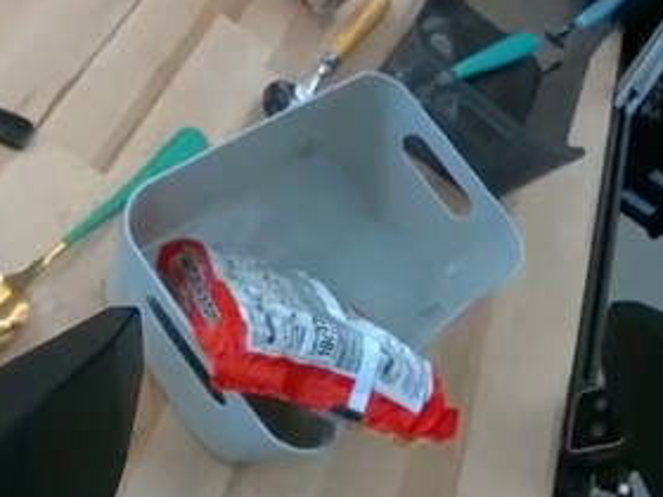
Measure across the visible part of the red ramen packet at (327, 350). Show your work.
Real size ≈ 11.7 cm
Endpoints: (181, 306), (441, 386)
Size in the image = sqrt((441 - 181)^2 + (386 - 306)^2) = 272 px
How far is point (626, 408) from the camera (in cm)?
10.0
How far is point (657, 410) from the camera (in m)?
0.093
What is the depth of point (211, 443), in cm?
36.6
